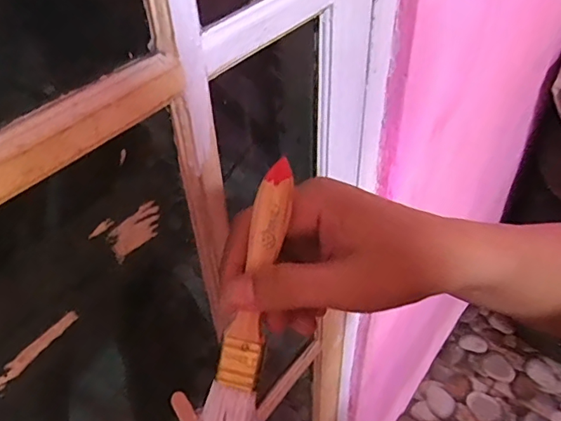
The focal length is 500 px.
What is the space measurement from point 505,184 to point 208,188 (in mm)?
1208

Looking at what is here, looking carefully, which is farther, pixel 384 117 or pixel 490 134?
pixel 490 134

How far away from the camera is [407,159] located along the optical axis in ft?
4.211

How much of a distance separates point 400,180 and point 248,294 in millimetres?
1149

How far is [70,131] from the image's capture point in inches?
9.08

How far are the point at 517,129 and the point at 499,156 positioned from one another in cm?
8.1

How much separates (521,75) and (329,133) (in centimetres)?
89.2

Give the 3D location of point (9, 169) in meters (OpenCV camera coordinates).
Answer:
(-0.119, -0.018, 0.215)

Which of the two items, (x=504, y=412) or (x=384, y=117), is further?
(x=504, y=412)

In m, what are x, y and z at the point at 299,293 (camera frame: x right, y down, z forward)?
(0.009, 0.039, 0.238)

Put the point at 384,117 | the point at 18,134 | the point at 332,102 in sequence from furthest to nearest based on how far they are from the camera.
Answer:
the point at 384,117 → the point at 332,102 → the point at 18,134

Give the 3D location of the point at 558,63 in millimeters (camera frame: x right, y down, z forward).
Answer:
(658, -350, 1180)

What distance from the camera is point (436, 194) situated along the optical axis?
1.362 m

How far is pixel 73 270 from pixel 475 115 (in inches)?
41.68

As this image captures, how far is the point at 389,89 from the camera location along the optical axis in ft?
1.641

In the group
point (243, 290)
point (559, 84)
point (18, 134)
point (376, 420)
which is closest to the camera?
point (18, 134)

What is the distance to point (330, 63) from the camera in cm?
39.7

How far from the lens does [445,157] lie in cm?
128.3

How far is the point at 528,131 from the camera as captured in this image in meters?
1.250

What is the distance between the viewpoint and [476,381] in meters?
1.599

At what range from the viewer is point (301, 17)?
337 millimetres

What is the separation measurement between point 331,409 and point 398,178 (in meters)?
0.616

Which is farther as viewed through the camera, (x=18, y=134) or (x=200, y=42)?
(x=200, y=42)
